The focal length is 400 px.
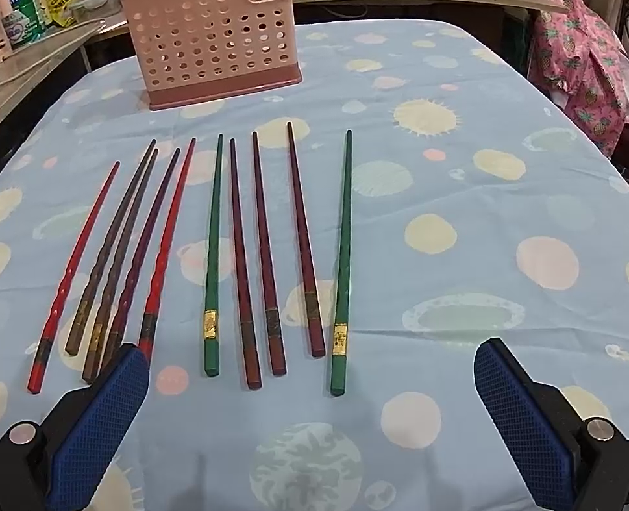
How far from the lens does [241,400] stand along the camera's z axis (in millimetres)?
197

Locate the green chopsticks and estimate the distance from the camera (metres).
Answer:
[342, 254], 0.255 metres

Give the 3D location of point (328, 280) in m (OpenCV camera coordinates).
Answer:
(0.009, 0.015, 0.245)

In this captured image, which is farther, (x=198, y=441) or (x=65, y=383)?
(x=65, y=383)

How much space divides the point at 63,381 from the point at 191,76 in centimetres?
34.6

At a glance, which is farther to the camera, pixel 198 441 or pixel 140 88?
pixel 140 88

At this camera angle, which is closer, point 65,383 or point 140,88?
point 65,383

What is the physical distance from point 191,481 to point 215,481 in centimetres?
1.3

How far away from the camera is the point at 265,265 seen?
0.824ft

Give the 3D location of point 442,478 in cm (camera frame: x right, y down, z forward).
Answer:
(5.9, 10.4, 16.0)

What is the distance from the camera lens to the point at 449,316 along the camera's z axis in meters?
0.219

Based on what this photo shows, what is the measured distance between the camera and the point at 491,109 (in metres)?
0.370

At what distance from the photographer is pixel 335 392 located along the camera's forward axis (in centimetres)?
19.4

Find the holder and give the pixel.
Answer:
(214, 39)

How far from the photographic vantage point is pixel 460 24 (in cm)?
82.5

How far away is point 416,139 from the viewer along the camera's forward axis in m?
0.338

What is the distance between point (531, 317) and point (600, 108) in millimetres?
982

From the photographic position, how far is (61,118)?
45.8cm

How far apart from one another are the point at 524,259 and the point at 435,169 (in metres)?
0.107
